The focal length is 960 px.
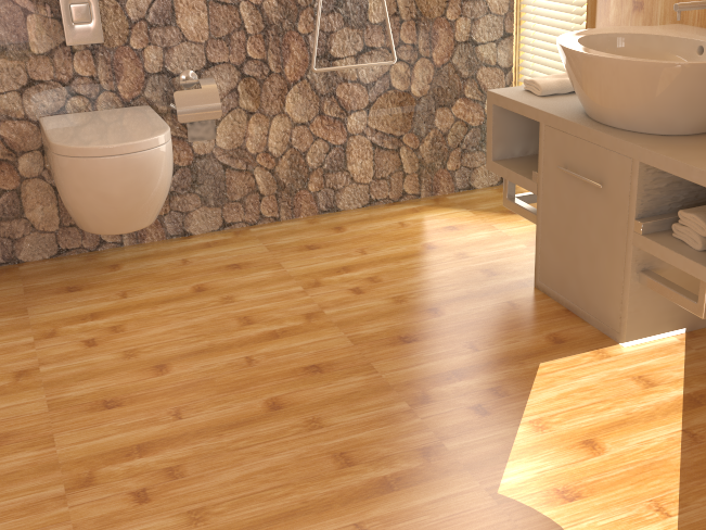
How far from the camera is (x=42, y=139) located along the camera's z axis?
326cm

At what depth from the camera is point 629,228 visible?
2527 millimetres

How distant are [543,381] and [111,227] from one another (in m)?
1.48

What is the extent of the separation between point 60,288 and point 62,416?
874 millimetres

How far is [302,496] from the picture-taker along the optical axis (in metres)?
2.06

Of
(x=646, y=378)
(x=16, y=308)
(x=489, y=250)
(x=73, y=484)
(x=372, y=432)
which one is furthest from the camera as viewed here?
(x=489, y=250)

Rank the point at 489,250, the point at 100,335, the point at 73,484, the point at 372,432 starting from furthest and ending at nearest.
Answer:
the point at 489,250
the point at 100,335
the point at 372,432
the point at 73,484

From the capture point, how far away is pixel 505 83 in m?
3.88

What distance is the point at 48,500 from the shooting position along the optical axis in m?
2.10

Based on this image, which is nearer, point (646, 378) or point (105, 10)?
point (646, 378)

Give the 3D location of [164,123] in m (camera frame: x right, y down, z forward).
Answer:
(-0.60, -0.45, 3.13)

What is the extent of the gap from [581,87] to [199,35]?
4.63 feet

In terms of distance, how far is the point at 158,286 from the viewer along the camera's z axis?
10.5ft

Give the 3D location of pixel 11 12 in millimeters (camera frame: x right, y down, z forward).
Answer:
(-1089, -804, 3143)

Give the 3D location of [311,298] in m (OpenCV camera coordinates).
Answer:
(-0.13, 0.11, 3.05)

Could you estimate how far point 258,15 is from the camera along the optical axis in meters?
3.43

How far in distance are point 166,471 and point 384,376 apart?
650mm

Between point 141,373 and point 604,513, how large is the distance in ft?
4.28

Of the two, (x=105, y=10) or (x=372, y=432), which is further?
(x=105, y=10)

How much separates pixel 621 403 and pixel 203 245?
174 cm

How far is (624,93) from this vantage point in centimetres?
249

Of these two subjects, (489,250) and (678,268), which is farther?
(489,250)

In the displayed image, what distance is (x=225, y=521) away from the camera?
200 centimetres
